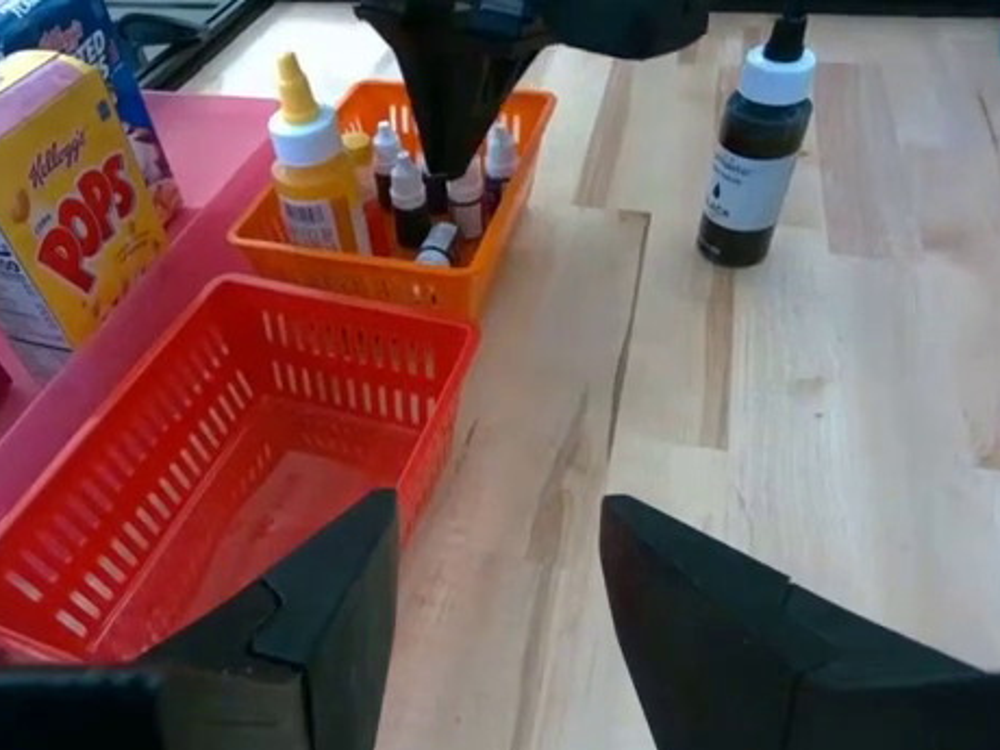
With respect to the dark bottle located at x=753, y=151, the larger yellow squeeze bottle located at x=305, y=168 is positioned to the left in the frame.
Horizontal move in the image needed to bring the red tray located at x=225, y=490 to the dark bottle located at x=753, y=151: right.
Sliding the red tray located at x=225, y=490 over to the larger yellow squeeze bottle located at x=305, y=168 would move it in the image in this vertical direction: up.
